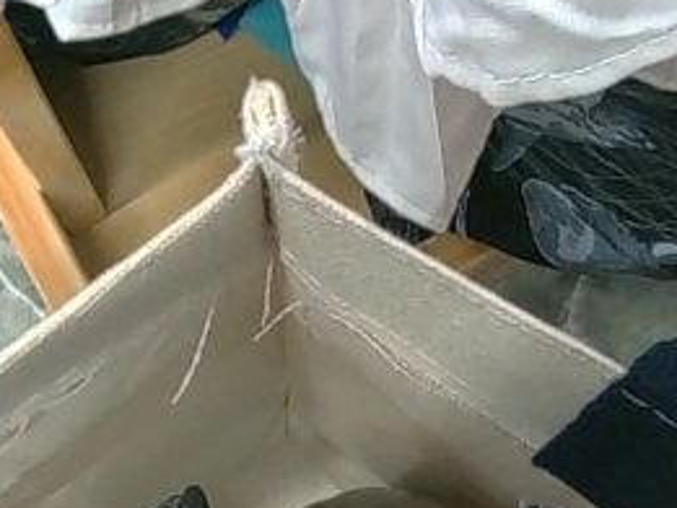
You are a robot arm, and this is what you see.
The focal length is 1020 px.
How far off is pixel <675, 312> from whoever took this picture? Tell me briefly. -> Close to 16.4 in.
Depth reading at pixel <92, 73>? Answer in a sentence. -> I'd say 17.0 in.
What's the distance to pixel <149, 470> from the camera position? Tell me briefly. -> Around 8.2 in.
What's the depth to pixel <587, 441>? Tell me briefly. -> Roughly 5.9 in from the viewpoint.
